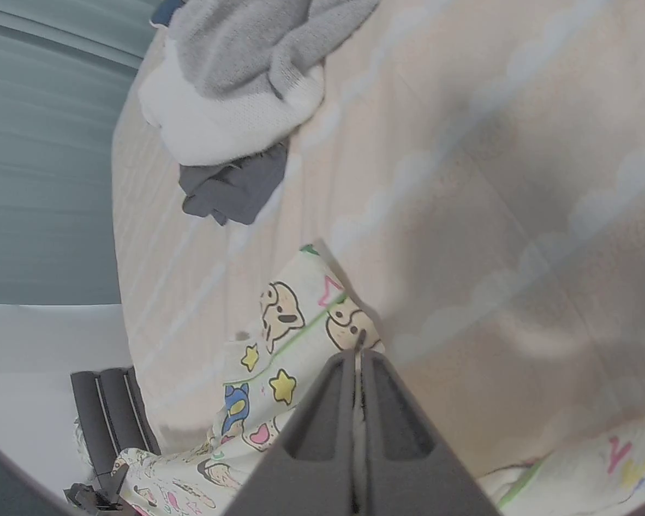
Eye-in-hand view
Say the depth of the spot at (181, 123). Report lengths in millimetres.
194 millimetres
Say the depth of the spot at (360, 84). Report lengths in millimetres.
162 millimetres
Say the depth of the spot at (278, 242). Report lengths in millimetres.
217 millimetres
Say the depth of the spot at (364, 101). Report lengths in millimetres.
161 millimetres
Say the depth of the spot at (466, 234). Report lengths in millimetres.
128 millimetres
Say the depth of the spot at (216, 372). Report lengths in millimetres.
293 millimetres
